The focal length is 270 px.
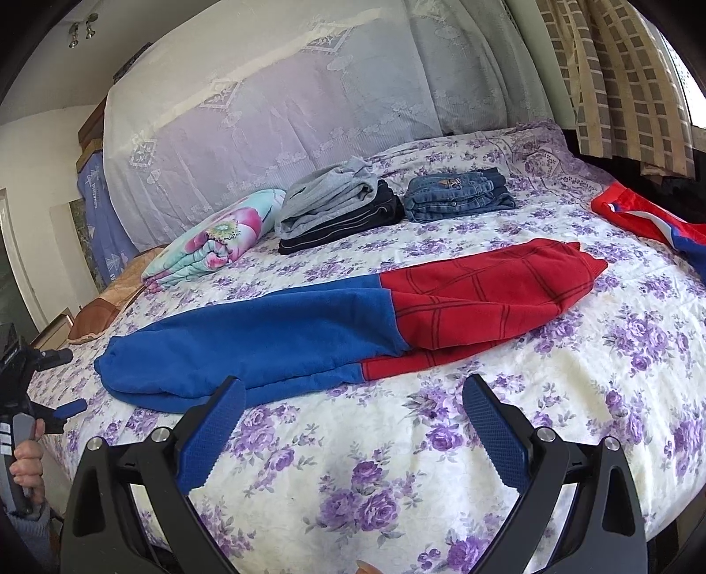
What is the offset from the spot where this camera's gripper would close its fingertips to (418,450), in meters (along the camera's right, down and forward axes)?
(0.035, 0.049, 0.007)

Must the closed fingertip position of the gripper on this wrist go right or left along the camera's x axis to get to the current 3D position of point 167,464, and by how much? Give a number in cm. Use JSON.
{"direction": "left", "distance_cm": 5.2}

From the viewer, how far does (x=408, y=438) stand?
14.6cm

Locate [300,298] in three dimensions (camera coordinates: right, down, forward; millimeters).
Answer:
(-51, -3, 250)

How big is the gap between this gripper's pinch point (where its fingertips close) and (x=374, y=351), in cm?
8.1

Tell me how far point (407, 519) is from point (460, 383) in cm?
9.9

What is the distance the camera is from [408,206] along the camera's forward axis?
0.513 m

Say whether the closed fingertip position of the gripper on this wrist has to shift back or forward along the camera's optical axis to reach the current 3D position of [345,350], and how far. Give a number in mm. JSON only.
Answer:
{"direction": "forward", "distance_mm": 87}

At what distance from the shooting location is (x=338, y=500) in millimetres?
121

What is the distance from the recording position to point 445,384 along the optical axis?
0.176 metres

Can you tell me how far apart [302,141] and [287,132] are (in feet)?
0.218

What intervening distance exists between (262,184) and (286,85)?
0.395 m

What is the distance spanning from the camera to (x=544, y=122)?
1.940 feet

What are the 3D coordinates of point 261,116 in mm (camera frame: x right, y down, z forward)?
(-340, -669, 779)

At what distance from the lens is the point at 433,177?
57.1 centimetres

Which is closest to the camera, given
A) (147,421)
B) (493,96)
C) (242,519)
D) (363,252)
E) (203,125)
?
(242,519)

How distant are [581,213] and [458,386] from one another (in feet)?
1.441

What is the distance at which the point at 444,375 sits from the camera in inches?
7.25

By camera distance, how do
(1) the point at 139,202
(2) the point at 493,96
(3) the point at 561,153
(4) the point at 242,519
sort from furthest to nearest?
(1) the point at 139,202 → (2) the point at 493,96 → (3) the point at 561,153 → (4) the point at 242,519

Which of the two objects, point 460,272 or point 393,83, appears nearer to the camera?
point 460,272

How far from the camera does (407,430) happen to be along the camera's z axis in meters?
0.151

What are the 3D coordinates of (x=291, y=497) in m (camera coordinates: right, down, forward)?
(-0.038, 0.116, 0.127)

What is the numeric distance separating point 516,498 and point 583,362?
0.107 meters

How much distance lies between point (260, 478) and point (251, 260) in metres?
0.554

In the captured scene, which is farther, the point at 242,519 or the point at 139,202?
the point at 139,202

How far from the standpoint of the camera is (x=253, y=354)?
0.836 feet

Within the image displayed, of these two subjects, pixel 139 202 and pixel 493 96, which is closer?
pixel 493 96
